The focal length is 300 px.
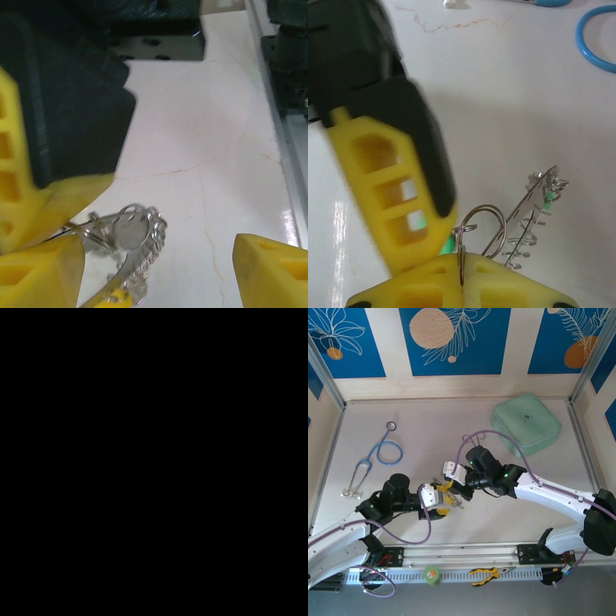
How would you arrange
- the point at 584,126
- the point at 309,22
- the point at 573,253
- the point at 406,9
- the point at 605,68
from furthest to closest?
the point at 406,9
the point at 605,68
the point at 584,126
the point at 573,253
the point at 309,22

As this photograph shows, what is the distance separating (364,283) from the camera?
9.70 inches

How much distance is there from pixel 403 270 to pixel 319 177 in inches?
9.51

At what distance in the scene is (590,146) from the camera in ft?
1.014

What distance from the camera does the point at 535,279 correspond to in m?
0.249

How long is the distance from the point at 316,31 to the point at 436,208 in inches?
2.13

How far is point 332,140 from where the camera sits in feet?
0.243

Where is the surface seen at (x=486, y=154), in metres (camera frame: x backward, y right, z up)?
(-0.304, 0.025, -0.001)

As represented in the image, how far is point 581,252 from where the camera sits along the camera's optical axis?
0.851ft

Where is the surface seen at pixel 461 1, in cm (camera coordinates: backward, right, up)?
(-41.4, -0.1, 21.0)

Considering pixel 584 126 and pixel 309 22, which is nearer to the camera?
pixel 309 22

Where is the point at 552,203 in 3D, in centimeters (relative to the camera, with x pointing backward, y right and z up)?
(-28.0, 8.6, -4.6)

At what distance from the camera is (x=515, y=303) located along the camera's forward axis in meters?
0.070

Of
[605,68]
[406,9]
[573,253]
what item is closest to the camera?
[573,253]

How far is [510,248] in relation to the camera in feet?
0.855

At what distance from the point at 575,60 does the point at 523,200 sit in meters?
0.199

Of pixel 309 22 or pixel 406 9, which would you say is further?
pixel 406 9

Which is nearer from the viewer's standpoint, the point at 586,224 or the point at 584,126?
the point at 586,224

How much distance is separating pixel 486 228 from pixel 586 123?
16.1 centimetres

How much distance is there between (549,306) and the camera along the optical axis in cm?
6.1

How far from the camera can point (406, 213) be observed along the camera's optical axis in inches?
3.25

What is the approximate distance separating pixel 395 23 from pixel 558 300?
15.88 inches
